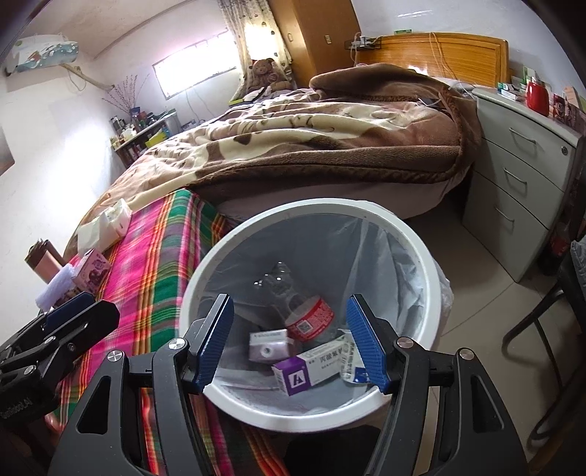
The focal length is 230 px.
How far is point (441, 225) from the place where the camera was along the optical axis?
0.796 meters

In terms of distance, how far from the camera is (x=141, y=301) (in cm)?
23.3

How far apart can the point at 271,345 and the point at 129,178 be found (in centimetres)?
114.5

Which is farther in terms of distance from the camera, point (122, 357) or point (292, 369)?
point (292, 369)

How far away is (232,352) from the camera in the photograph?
22.9cm

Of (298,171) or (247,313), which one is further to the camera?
(298,171)

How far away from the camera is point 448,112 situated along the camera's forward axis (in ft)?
1.642

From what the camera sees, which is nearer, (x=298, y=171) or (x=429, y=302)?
(x=429, y=302)

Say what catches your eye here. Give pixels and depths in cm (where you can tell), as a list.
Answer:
- white bin (205, 264): 24.3 cm
- plastic bottle (308, 319): 25.4 cm
- small pale carton (267, 344): 24.6 cm
- wooden headboard (440, 51)
- purple-and-white box (304, 370): 21.6 cm
- teddy bear (264, 71): 189.7 cm

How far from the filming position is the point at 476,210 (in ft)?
2.065

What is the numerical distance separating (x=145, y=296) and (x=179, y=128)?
2.547 metres

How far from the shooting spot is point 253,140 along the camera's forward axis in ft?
2.078

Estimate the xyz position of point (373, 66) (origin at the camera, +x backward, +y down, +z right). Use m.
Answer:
(-0.706, -0.771, 0.378)

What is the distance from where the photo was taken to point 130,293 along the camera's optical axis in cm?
25.0

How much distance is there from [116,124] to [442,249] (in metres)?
3.091

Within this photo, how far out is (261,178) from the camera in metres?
0.478

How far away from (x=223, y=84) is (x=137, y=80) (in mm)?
1092

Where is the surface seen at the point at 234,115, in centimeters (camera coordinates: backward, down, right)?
(-130.5, -85.0, -34.7)
